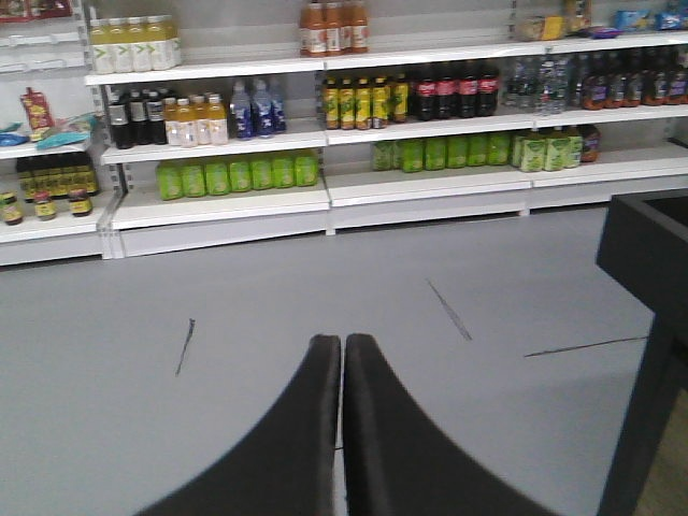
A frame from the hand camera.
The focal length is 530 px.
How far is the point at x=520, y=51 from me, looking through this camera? Somewhere near 7.3 feet.
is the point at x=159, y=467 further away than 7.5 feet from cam No.
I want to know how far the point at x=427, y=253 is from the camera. Close to 7.1 feet.
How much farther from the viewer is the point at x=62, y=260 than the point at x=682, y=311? I'd say 5.5 feet.
